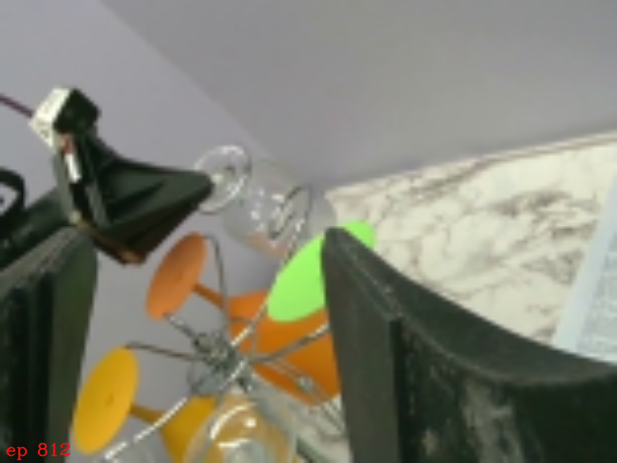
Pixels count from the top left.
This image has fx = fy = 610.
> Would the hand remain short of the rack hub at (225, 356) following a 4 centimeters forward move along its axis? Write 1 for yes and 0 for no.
1
